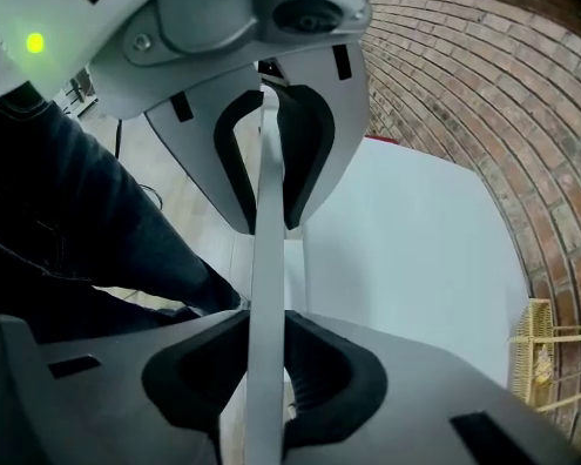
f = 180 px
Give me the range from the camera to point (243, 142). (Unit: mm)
about 1372 mm

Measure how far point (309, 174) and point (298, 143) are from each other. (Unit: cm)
about 2.6 cm

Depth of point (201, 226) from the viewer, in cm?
about 98.6 cm

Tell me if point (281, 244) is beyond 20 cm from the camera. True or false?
false

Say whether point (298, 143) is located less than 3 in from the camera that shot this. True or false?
false

